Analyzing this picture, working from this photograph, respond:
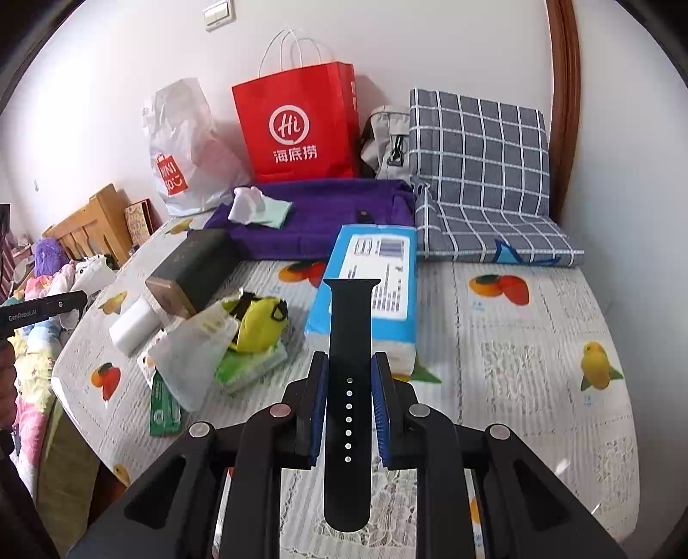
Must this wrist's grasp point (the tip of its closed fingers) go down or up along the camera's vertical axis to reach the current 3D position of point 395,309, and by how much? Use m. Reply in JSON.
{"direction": "up", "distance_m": 0.023}

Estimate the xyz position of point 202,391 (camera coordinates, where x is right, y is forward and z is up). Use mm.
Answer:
(-139, 211, -93)

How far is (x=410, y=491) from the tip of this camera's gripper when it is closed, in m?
0.13

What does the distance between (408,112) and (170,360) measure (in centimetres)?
52.3

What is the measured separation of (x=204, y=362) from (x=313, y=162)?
0.43 meters

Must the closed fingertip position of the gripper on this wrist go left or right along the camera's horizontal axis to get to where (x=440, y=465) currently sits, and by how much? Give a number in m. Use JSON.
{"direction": "right", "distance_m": 0.021}

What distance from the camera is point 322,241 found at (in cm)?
34.0

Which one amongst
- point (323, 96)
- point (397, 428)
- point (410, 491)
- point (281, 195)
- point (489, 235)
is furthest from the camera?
point (281, 195)

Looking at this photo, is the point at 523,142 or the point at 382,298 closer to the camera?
the point at 382,298

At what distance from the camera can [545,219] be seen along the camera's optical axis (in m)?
0.36

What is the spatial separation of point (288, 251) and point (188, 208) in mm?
381

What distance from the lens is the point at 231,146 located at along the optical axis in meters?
0.58

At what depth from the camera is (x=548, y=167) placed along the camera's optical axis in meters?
0.34

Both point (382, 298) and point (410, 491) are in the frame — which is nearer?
point (410, 491)

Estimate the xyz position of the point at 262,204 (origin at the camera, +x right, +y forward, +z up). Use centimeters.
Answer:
(-15.9, 44.6, 16.1)

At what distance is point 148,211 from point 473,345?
108.2 cm

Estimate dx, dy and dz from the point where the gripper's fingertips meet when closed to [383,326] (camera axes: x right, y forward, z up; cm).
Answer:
(2.5, 7.5, 1.0)

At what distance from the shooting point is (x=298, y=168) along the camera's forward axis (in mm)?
505

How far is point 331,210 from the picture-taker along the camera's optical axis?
455 mm

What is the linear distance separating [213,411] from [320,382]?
19.4cm

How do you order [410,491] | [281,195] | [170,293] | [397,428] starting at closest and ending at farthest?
[397,428] → [410,491] → [170,293] → [281,195]

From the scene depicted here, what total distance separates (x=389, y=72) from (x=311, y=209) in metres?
0.36

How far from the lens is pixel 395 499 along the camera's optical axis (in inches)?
6.00

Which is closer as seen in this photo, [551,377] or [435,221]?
[551,377]

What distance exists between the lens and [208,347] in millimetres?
226

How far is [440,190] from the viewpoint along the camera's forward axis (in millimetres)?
396

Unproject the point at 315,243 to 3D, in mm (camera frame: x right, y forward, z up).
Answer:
(-45, 342, 65)
